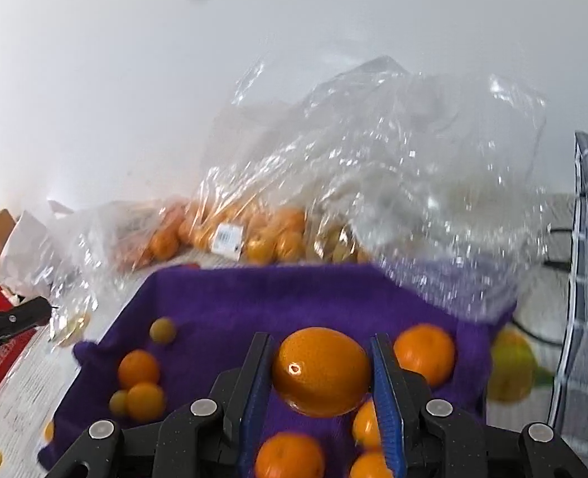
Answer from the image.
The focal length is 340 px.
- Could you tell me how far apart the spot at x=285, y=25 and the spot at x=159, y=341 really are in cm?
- Roughly 36 cm in a straight line.
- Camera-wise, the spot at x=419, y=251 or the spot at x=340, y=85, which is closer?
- The spot at x=419, y=251 is in front.
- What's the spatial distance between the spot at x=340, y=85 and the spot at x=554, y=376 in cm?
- ~34 cm
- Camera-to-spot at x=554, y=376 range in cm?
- 17 cm or so.
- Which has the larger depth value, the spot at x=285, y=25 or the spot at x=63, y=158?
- The spot at x=63, y=158, it's more distant.
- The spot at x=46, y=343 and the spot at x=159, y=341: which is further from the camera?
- The spot at x=46, y=343, by depth.
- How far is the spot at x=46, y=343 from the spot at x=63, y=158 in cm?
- Straight line: 38 cm.
